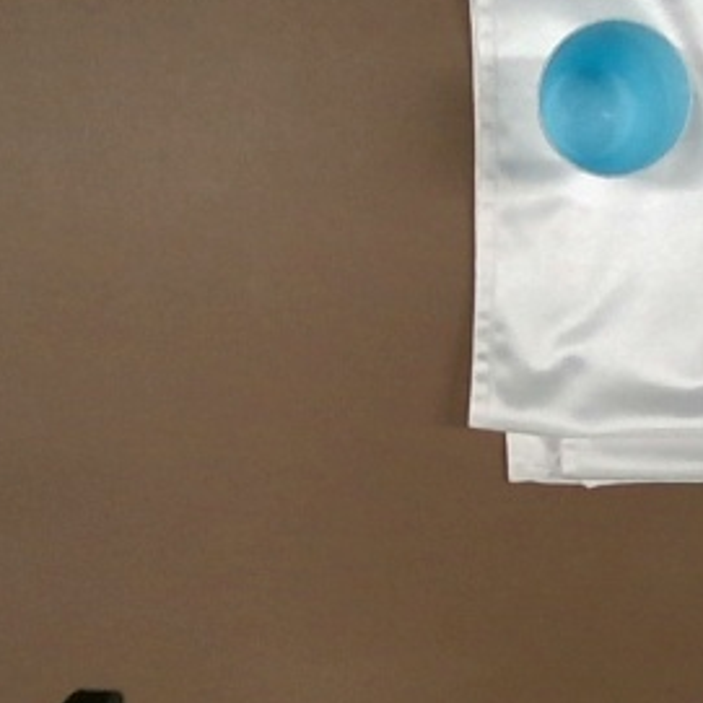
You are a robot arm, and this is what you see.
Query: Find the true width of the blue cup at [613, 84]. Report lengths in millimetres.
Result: 73 millimetres
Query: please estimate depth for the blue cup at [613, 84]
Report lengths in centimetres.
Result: 48.1 centimetres
